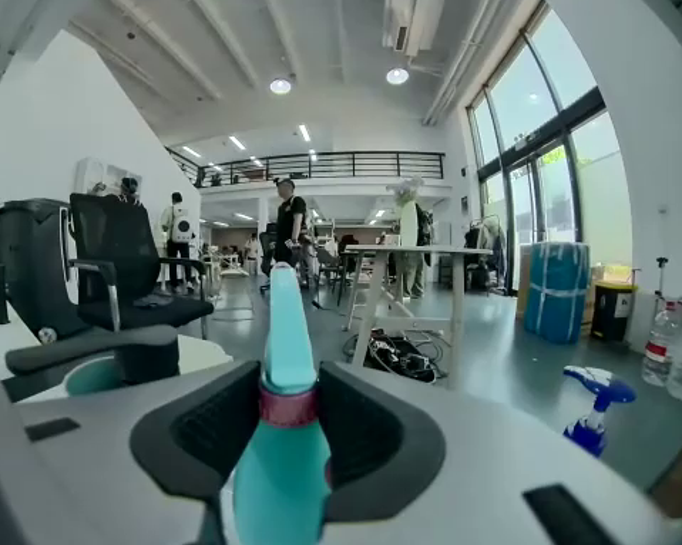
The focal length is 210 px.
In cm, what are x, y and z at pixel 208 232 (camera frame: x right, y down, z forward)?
(-448.1, -136.0, 635.5)

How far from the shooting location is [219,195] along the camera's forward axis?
17.550ft

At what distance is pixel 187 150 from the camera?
5.357m

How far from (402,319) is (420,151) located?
19.478ft

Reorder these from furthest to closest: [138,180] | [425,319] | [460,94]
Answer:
[460,94]
[138,180]
[425,319]

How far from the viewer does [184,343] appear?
0.540 meters

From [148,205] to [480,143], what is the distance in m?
6.656

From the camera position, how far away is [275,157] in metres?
5.652

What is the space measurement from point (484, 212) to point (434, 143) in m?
2.482

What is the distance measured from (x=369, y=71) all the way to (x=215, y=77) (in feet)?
13.784

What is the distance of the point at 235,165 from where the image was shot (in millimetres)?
5697

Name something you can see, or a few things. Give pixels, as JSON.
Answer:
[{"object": "blue sprayer", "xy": [585, 438]}, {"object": "pink ring", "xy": [289, 406]}]

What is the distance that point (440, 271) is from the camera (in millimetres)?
5247

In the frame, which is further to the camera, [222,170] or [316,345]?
[222,170]

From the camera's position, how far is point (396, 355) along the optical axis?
1256 millimetres

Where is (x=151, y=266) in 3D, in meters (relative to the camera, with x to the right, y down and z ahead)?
(-0.989, -0.020, 0.864)

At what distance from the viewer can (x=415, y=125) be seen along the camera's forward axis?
5215mm

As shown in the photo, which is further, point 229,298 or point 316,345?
point 229,298
